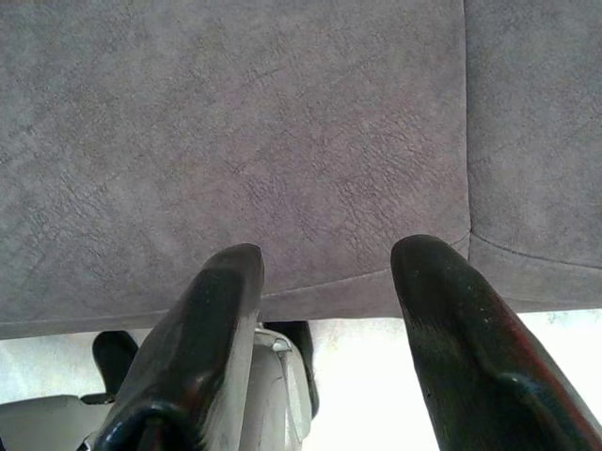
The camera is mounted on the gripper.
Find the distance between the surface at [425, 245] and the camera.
9.0 cm
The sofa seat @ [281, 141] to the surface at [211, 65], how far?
5.4 cm
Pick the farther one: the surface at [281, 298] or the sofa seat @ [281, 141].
The surface at [281, 298]
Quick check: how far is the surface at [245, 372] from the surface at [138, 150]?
16.7 cm
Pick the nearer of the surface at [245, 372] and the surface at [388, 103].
The surface at [245, 372]
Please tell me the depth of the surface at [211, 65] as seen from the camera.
20.0 cm
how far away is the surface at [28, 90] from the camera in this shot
20.2 cm
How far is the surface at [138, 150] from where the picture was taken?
20.5 cm
